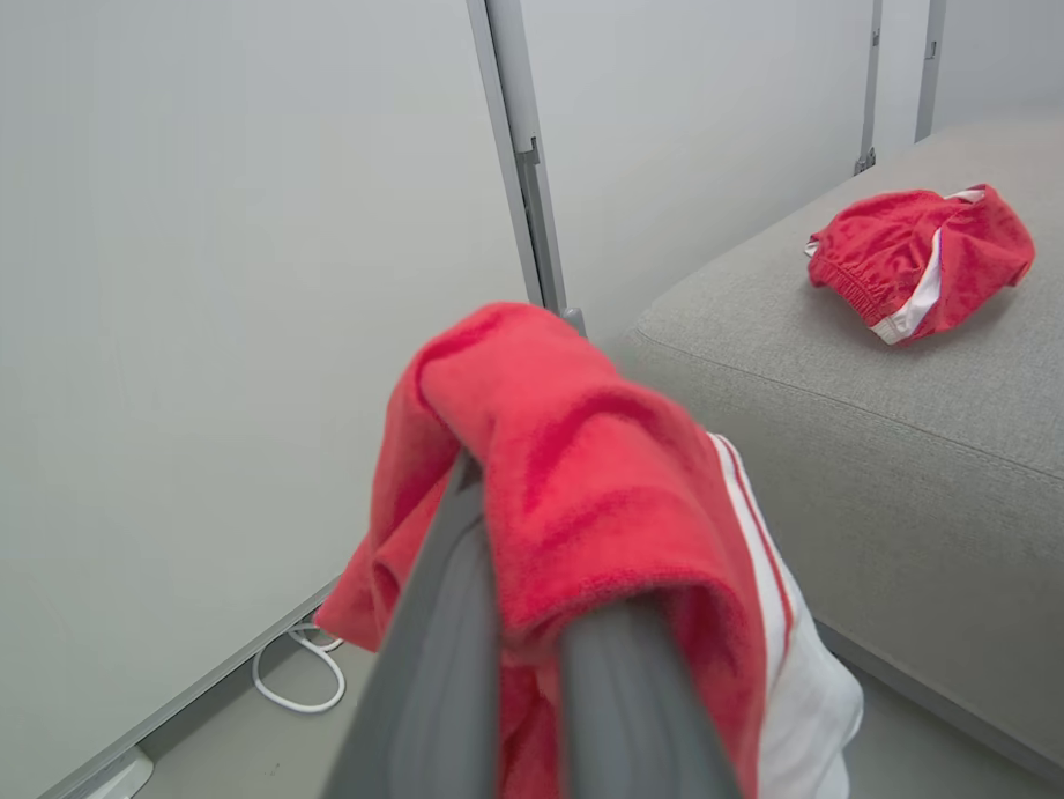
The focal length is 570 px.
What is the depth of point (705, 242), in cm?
108.7
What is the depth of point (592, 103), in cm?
80.3
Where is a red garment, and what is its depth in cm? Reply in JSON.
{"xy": [919, 253], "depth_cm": 42.5}
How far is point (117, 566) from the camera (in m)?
0.549
